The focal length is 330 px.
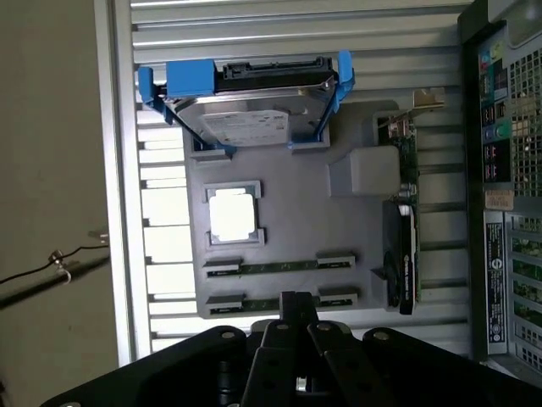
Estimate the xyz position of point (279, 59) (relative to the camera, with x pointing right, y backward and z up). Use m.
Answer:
(0.009, -0.339, 0.151)

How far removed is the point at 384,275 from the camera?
0.990 feet

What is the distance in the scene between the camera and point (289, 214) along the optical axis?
1.094 ft

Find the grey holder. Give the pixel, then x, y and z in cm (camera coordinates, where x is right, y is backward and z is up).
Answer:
[288, 212], at (1.8, -33.3, -0.5)

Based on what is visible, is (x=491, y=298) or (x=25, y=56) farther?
(x=25, y=56)

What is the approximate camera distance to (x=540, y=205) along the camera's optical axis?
0.250m

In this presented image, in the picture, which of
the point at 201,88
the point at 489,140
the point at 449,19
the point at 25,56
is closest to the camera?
the point at 201,88

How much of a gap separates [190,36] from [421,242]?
12.48 inches

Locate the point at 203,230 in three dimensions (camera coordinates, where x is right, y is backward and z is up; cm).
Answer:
(-6.7, -33.5, -2.3)

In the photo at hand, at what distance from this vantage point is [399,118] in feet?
0.835

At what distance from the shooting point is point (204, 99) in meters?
0.186

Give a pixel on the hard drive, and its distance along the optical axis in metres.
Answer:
[254,127], 0.251 metres

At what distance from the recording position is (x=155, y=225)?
34.9 cm

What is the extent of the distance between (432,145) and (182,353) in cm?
32.8

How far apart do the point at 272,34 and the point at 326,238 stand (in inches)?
8.45

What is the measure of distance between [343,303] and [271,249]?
0.284 ft

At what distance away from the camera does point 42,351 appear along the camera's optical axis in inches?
48.64

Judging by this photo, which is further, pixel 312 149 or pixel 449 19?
pixel 449 19

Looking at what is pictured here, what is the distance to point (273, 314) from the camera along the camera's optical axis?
0.338 metres
